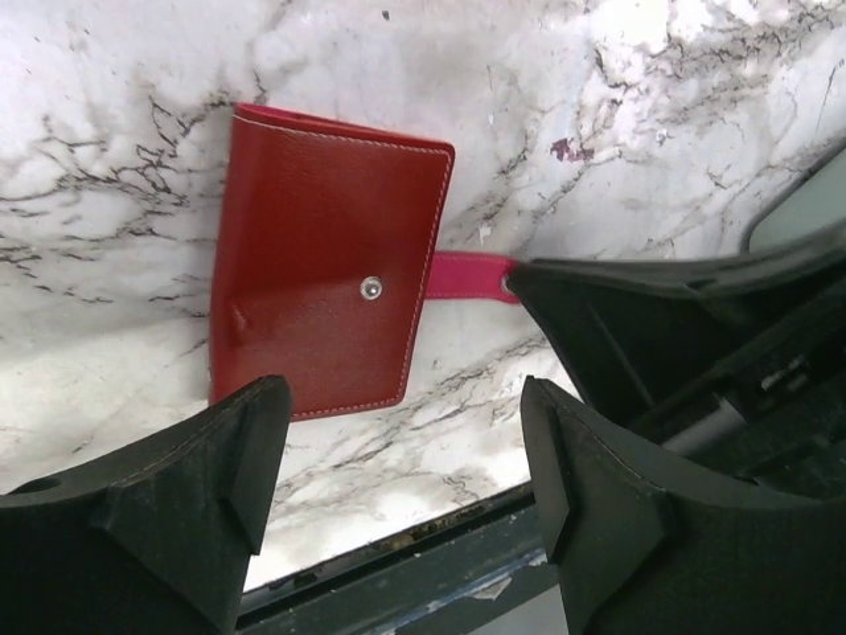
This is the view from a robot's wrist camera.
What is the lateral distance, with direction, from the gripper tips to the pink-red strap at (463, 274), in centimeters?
right: 2.2
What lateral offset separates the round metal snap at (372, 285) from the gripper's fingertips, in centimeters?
left: 1.2
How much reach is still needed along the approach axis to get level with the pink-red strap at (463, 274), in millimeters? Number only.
73
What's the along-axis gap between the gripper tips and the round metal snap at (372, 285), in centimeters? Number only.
4.4
